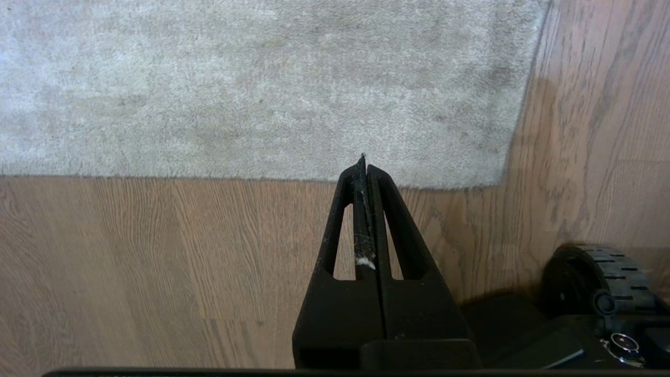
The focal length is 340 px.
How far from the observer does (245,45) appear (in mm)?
414

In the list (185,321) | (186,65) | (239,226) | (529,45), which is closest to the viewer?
(529,45)

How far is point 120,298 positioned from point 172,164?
12.03 inches

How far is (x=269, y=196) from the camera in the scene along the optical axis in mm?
505

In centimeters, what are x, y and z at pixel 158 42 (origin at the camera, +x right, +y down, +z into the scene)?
(-21.9, -18.5, 41.7)

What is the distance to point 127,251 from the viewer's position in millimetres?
564

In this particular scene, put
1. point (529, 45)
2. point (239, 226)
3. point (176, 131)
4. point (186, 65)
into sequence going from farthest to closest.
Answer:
1. point (239, 226)
2. point (176, 131)
3. point (186, 65)
4. point (529, 45)

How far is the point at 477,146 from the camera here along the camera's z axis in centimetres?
43.6

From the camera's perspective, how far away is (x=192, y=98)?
44.3 centimetres

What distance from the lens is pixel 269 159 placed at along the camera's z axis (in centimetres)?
47.2

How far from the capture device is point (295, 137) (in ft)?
1.50

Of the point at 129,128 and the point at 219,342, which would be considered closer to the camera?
the point at 129,128

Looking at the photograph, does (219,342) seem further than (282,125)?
Yes

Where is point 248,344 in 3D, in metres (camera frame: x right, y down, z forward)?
(-0.164, 0.287, 0.635)

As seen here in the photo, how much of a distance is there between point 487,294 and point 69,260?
0.72m

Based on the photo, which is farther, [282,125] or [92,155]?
[92,155]

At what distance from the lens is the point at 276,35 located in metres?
0.41

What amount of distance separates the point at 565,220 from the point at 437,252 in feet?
0.63

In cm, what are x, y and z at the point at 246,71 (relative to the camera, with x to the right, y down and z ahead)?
(-11.2, -15.2, 42.6)

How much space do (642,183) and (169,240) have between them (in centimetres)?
71.1

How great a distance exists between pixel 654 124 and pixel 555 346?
1.074 ft

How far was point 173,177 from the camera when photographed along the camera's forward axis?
1.638 ft

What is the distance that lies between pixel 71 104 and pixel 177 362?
499mm
